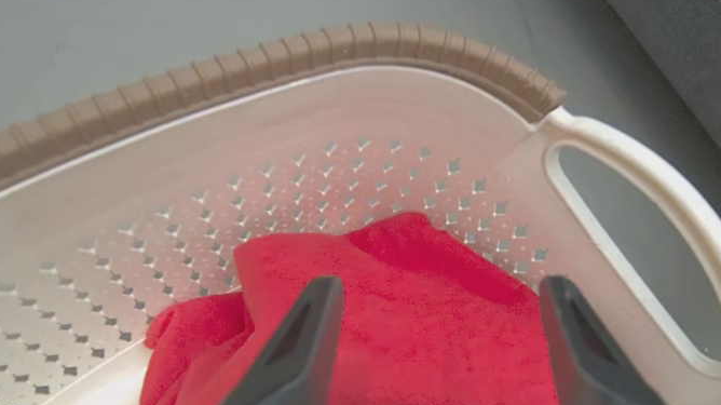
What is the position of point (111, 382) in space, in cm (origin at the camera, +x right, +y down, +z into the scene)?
(-11.3, 8.4, 25.8)

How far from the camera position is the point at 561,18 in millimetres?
410

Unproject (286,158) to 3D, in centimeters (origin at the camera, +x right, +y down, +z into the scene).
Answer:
(-2.7, -1.6, 20.8)

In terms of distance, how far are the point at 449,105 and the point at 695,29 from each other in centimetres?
21.4

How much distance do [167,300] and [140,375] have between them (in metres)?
0.05

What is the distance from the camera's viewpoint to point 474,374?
0.591 feet

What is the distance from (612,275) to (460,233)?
78 millimetres

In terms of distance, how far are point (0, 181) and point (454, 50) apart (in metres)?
0.14

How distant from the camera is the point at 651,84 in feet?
1.29

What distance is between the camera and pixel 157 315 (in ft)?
0.83

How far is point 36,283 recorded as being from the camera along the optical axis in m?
0.19

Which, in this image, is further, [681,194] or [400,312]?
[400,312]

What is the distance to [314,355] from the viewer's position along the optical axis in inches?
3.46

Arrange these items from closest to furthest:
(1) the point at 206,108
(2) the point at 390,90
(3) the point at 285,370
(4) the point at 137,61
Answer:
(3) the point at 285,370
(1) the point at 206,108
(2) the point at 390,90
(4) the point at 137,61

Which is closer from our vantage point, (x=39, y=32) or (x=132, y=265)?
(x=132, y=265)

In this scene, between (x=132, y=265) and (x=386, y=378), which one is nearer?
(x=386, y=378)

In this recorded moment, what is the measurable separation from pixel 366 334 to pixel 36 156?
0.11 meters

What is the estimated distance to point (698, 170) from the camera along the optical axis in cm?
36.6

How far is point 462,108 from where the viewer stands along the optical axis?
0.20 meters

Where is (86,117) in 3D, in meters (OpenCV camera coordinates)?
(-0.071, -0.022, 0.155)

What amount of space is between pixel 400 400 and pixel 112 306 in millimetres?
123

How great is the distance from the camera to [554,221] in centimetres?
19.8

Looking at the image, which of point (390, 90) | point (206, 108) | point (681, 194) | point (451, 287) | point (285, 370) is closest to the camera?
point (285, 370)
